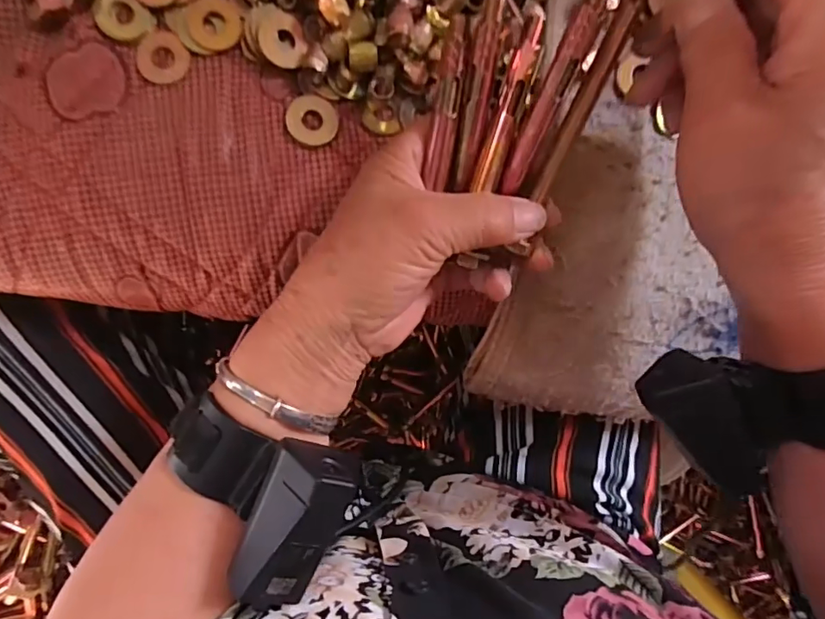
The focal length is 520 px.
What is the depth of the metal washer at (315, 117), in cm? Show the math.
Edges: (284, 120), (339, 120)
Real size ≈ 2.6 cm
Apparent size = 339 - 284 = 55 px
Depth = focal length × real size / apparent size = 520 × 2.6 / 55 = 24.6 cm
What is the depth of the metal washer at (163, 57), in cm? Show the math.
Edges: (161, 29), (161, 85)
Real size ≈ 2.6 cm
Apparent size = 85 - 29 = 56 px
Depth = focal length × real size / apparent size = 520 × 2.6 / 56 = 24.1 cm
